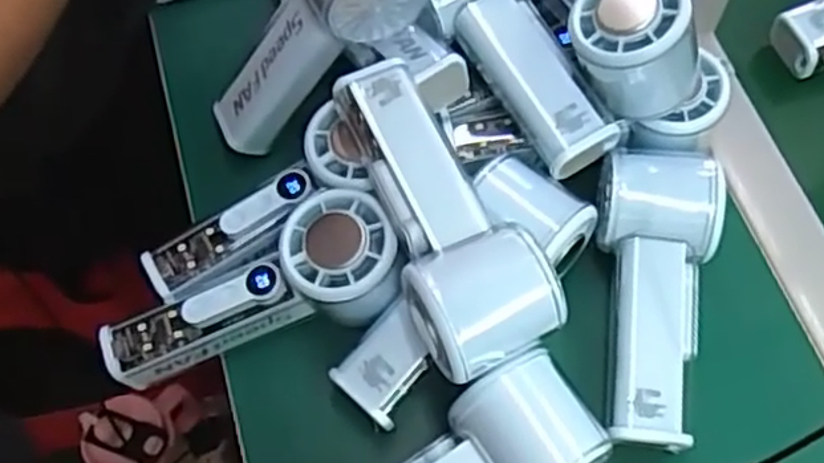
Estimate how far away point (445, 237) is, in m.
0.38
